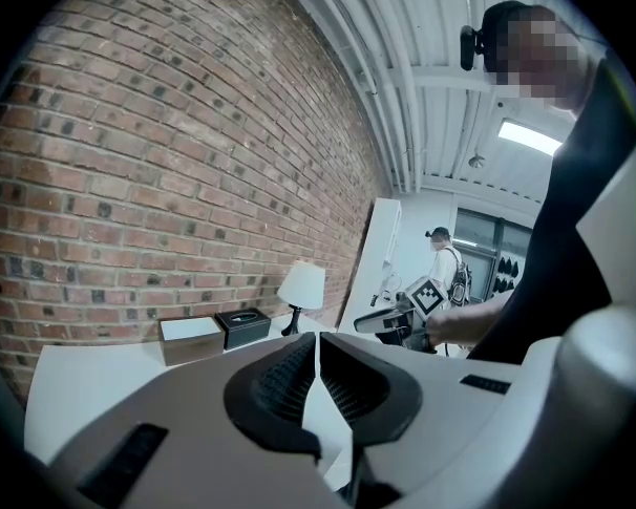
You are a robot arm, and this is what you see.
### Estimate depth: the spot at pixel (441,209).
Maybe 225.8 centimeters.

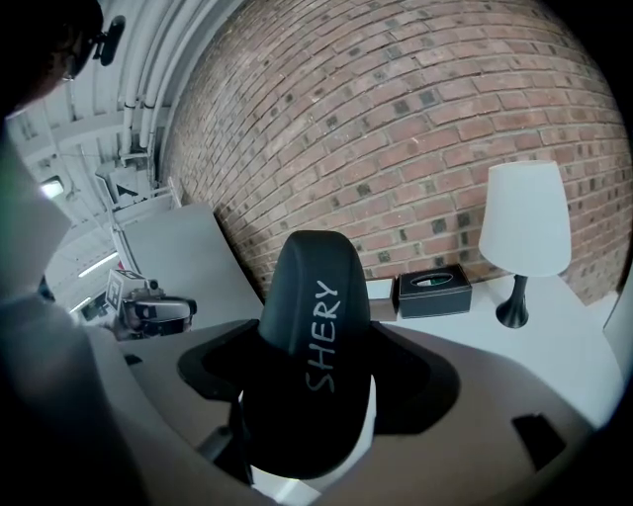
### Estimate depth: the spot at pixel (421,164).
Maybe 32.7 centimeters.

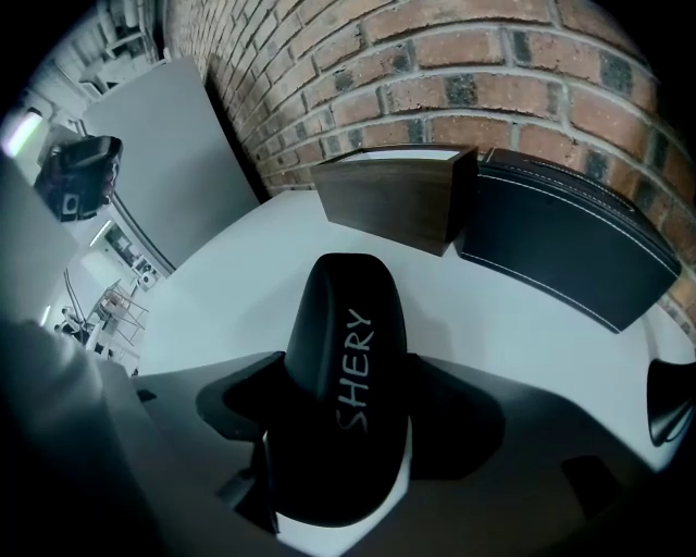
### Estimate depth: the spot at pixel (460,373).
Maybe 7.4 centimeters.

